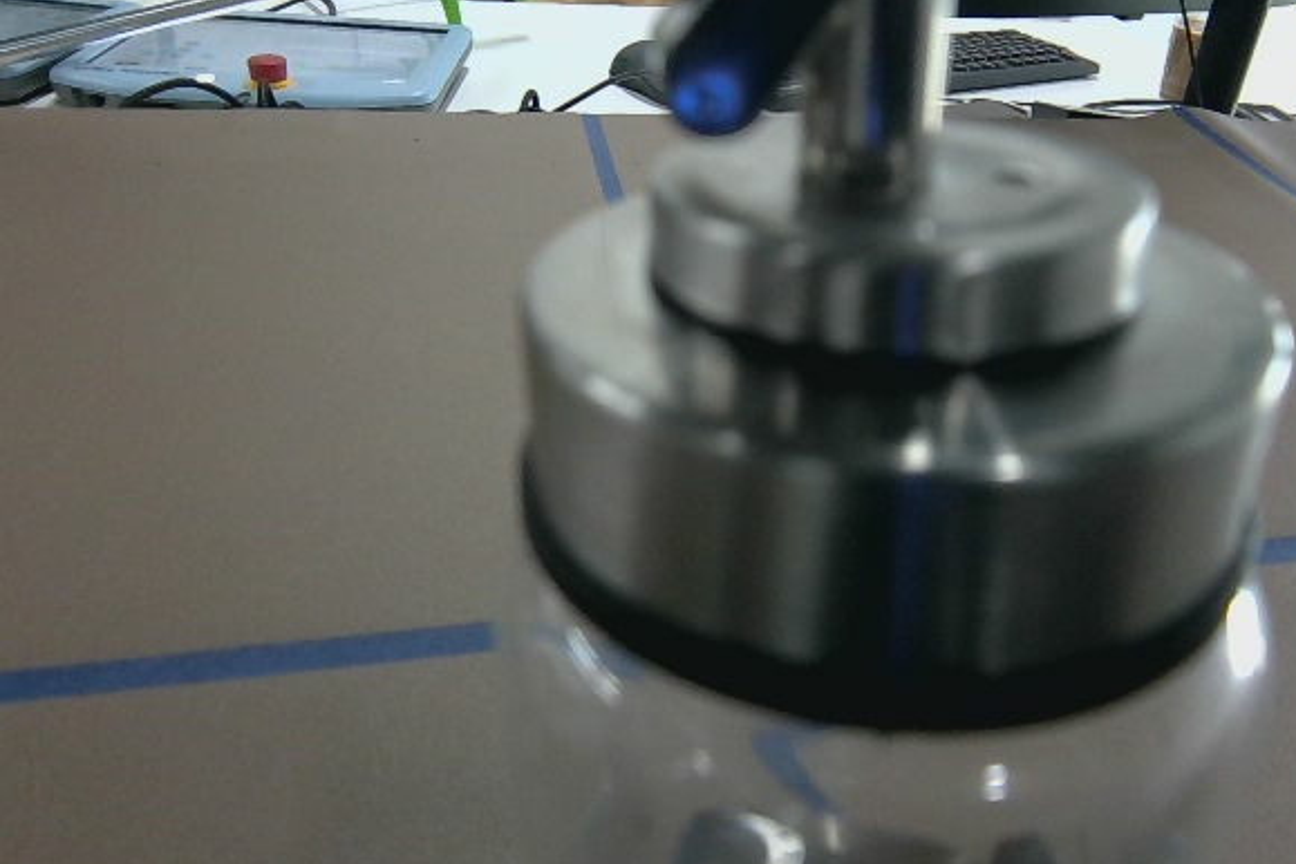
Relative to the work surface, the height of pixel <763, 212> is 9.0 centimetres.
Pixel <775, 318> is 7.2 centimetres above the work surface.
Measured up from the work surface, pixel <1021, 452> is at 5.8 centimetres.
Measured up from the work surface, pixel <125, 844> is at 0.0 centimetres.
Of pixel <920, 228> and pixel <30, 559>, pixel <920, 228> is higher.
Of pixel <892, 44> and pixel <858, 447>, pixel <892, 44> is higher.
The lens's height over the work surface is 20.4 centimetres.
